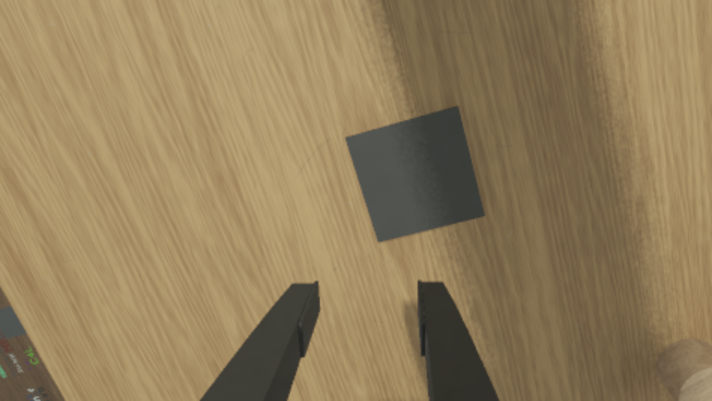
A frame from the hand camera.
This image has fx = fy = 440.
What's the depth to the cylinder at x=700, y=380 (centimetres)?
About 21.8 centimetres
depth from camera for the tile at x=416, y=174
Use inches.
About 9.2 inches
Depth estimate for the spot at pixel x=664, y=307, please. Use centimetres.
About 23.6 centimetres
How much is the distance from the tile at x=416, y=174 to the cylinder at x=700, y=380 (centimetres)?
About 18.7 centimetres
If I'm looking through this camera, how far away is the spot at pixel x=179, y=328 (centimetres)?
About 28.7 centimetres
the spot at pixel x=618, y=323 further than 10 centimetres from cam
Yes
